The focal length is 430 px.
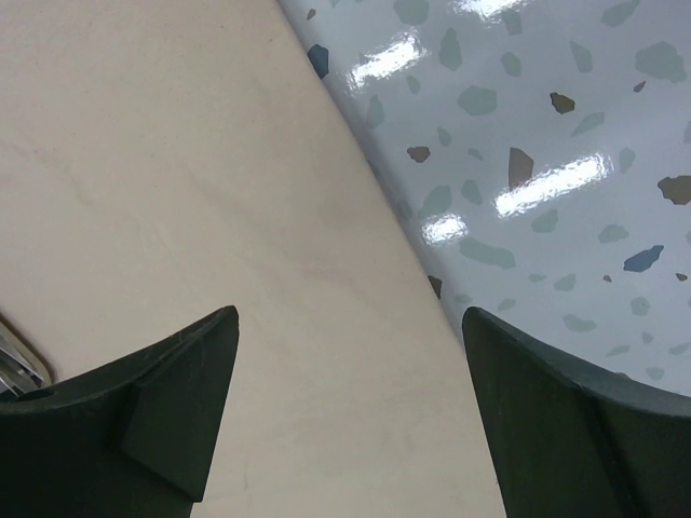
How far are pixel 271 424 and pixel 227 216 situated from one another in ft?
0.55

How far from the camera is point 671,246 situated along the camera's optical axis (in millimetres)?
211

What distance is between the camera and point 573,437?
0.07 meters

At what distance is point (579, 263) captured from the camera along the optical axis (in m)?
0.22

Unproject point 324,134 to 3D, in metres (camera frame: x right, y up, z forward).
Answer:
(-0.015, 0.067, 0.216)

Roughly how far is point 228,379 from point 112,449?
0.216ft

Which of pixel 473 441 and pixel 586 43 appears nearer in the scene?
pixel 586 43

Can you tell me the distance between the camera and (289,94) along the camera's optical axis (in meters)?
0.21

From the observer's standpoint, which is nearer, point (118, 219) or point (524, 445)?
point (524, 445)

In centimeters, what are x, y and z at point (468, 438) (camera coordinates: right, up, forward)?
(7.9, -12.0, 29.3)

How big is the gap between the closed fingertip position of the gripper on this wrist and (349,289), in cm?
10.5

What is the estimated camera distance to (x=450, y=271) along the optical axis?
0.787 ft

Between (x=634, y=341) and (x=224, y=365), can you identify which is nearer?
(x=224, y=365)

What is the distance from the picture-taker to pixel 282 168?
0.750ft

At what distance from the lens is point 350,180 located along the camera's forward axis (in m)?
0.22

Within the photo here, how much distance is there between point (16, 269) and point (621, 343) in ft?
1.30

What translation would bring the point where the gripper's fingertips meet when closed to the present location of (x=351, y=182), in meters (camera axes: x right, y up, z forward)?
(0.000, 0.062, 0.076)

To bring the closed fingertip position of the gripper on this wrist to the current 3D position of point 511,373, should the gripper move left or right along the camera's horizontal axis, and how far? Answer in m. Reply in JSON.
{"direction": "right", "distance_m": 0.040}

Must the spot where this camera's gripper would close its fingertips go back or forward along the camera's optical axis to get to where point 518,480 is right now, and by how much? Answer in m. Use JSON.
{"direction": "back", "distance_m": 0.049}

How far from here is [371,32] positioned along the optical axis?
7.61 inches

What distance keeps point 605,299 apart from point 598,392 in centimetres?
18.2

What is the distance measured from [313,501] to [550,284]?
26.8 centimetres

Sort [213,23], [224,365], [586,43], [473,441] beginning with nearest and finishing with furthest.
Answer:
[224,365] < [586,43] < [213,23] < [473,441]

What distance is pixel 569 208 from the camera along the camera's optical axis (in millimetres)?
212

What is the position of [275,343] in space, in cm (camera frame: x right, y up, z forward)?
(-5.2, -5.2, 28.5)

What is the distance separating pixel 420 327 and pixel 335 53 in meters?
0.16

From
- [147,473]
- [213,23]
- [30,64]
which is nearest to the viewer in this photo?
[147,473]
